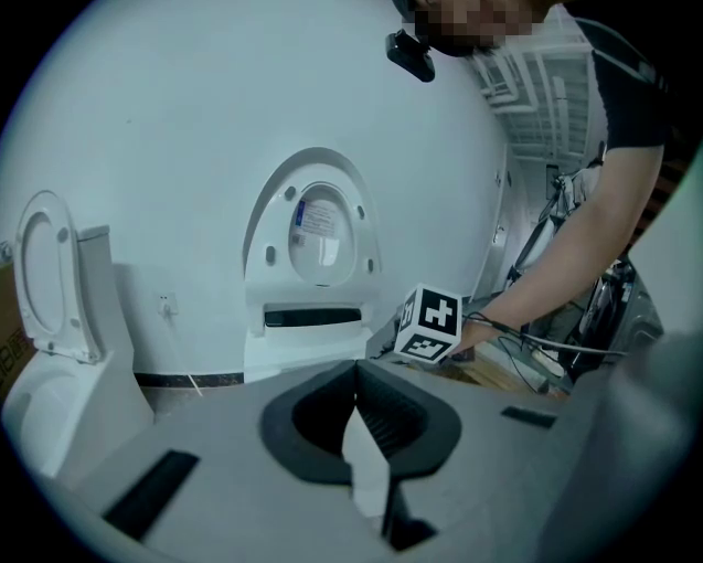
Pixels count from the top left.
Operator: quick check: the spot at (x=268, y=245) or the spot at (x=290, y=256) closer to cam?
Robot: spot at (x=268, y=245)
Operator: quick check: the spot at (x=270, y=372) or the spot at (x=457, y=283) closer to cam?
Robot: spot at (x=270, y=372)
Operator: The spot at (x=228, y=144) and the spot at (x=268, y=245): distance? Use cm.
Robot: 37.2
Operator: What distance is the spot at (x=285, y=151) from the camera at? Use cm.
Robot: 43.7
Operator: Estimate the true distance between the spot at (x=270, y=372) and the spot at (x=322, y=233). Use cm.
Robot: 42.4
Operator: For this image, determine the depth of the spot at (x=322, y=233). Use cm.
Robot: 51.1
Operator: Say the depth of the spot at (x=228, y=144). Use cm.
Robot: 34.5
